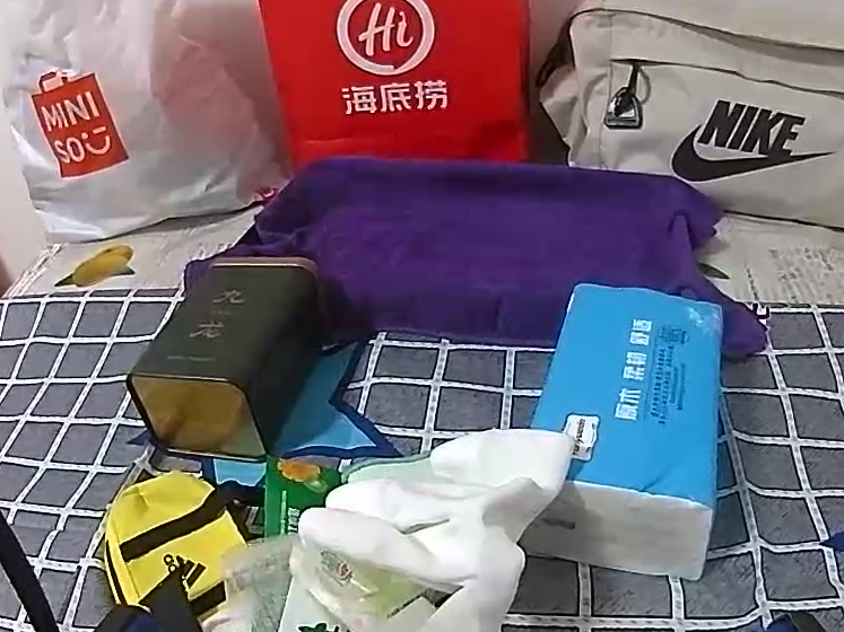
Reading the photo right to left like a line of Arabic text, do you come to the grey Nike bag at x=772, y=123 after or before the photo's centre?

Before.

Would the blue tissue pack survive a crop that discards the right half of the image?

No.

